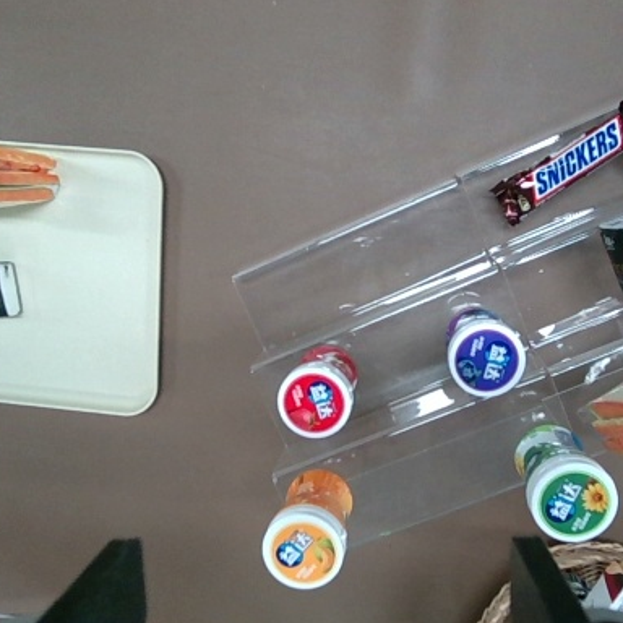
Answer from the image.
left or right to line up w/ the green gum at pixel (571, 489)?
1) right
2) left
1) right

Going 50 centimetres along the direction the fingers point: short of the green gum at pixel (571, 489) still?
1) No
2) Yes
1) No

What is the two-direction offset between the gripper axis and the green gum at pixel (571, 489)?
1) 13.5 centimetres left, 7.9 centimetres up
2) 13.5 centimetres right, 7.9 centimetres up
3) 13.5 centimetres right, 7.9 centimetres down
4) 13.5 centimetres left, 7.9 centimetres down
3) 13.5 centimetres right, 7.9 centimetres down

